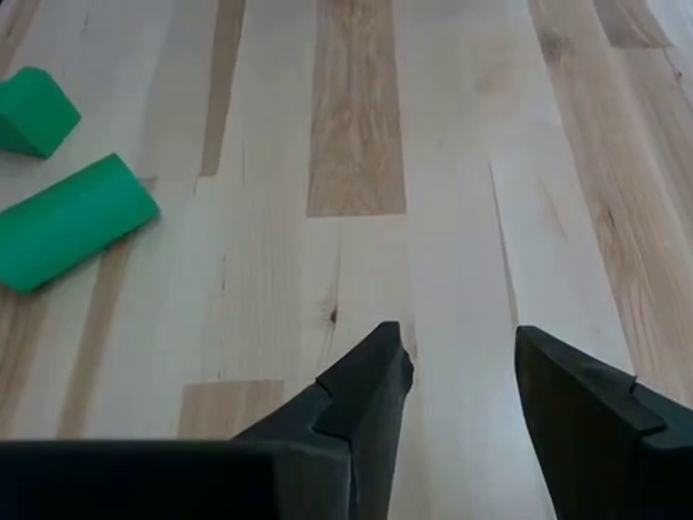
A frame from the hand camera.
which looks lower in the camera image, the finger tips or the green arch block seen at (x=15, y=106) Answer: the finger tips
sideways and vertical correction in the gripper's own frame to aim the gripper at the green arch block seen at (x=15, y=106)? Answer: left: 19 centimetres, up: 5 centimetres
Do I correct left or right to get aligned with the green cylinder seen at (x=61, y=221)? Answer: left
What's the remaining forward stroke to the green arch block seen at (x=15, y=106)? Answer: approximately 12 centimetres
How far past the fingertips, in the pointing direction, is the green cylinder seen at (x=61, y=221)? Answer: approximately 8 centimetres
